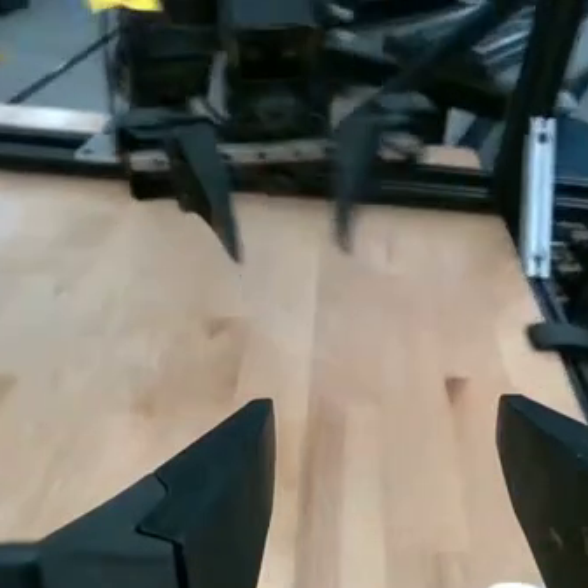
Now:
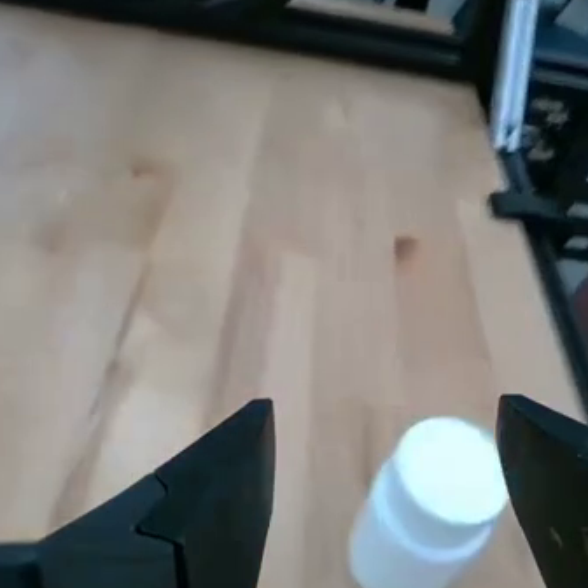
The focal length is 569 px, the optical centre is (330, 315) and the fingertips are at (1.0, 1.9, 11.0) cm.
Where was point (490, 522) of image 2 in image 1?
out of view
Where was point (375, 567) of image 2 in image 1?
out of view
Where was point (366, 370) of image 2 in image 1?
[431, 513]
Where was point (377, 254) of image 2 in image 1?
[430, 395]
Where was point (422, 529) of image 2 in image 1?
out of view
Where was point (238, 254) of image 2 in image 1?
[309, 406]
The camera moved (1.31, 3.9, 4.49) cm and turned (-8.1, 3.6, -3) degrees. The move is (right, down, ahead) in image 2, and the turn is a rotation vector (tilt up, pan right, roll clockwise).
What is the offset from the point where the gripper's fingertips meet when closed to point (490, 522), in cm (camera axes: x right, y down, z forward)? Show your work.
In image 1: out of view, so can't triangulate
Estimated depth ≈ 16.7 cm
Right of the camera = (x - centre x) × depth / focal length = (490 - 330) × 16.7 / 569 = 4.7 cm
Down from the camera = (y - centre y) × depth / focal length = (522 - 315) × 16.7 / 569 = 6.1 cm
From the fingertips = (right, down, depth) - fingertips = (4.7, 6.1, 16.7) - (1.0, 1.9, 11.0) = (3.7, 4.2, 5.7) cm
Between the fingers? no
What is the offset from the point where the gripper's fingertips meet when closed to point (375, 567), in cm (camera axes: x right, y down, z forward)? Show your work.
In image 1: out of view, so can't triangulate
Estimated depth ≈ 19.4 cm
Right of the camera = (x - centre x) × depth / focal length = (375 - 330) × 19.4 / 569 = 1.5 cm
Down from the camera = (y - centre y) × depth / focal length = (567 - 315) × 19.4 / 569 = 8.6 cm
From the fingertips = (right, down, depth) - fingertips = (1.5, 8.6, 19.4) - (1.0, 1.9, 11.0) = (0.5, 6.7, 8.4) cm
Between the fingers? no
